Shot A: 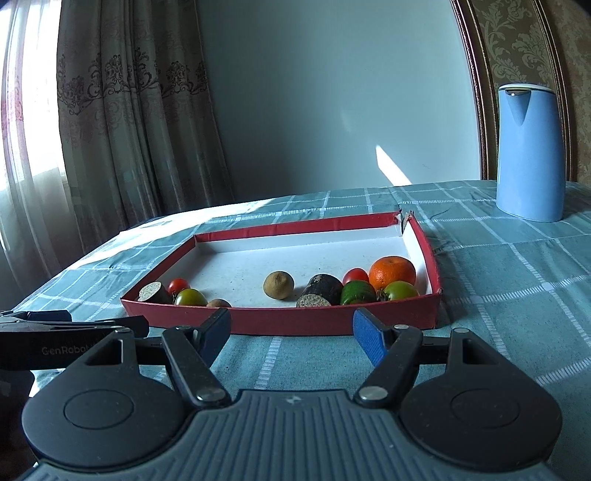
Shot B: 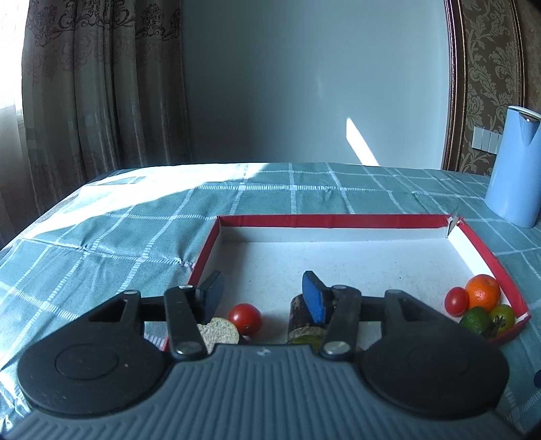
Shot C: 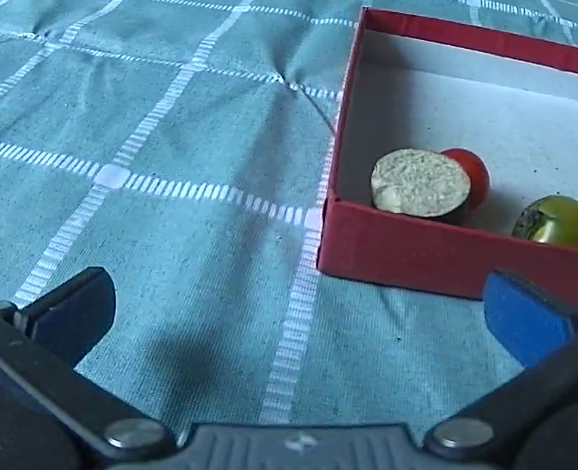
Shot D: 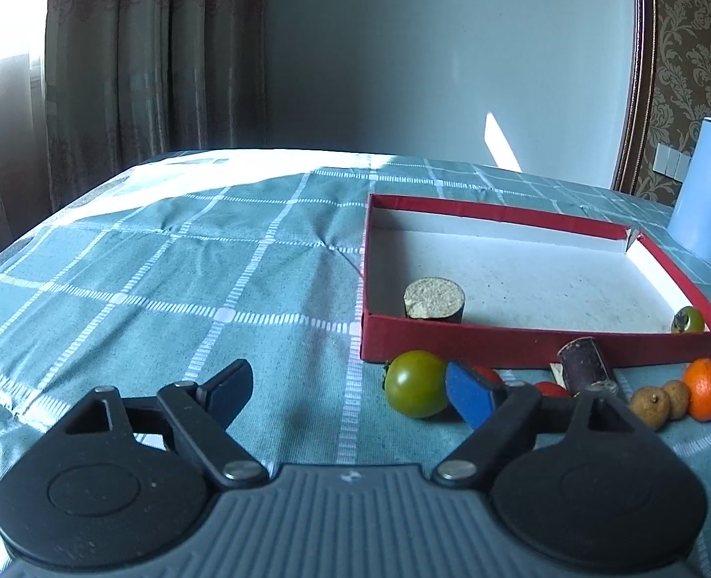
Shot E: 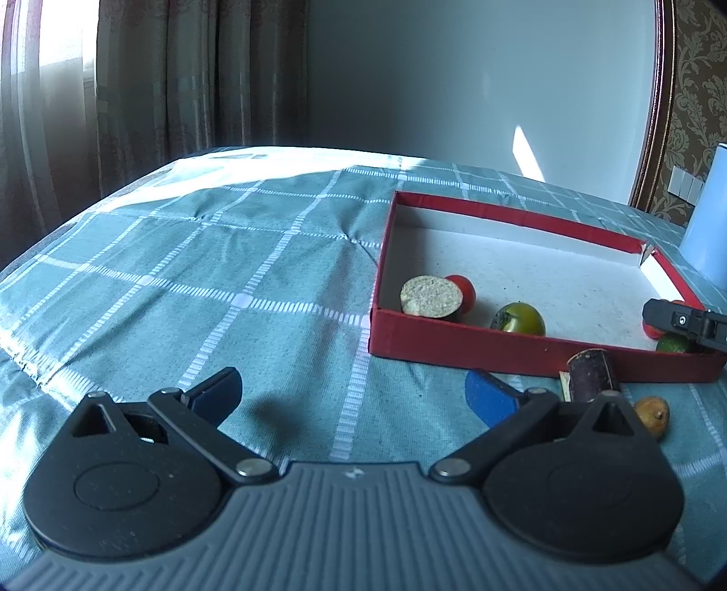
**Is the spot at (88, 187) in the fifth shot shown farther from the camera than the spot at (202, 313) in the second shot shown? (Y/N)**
Y

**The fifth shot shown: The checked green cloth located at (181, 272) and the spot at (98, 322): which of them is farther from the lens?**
the checked green cloth located at (181, 272)

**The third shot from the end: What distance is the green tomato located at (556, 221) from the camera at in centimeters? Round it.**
18 cm

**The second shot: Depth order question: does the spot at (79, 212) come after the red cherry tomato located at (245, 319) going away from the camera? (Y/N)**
Y

